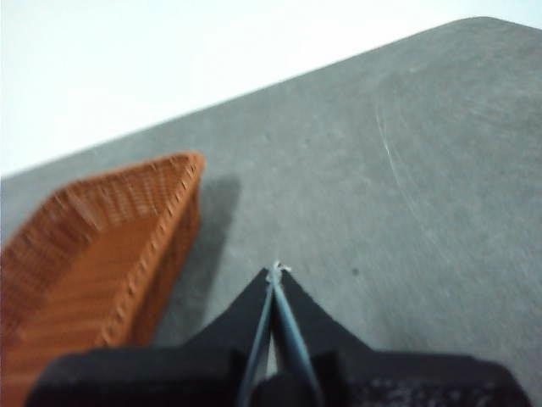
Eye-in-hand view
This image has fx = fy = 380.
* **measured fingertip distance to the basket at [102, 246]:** 13.5 in
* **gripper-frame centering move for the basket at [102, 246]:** left 7.5 in, down 4.8 in
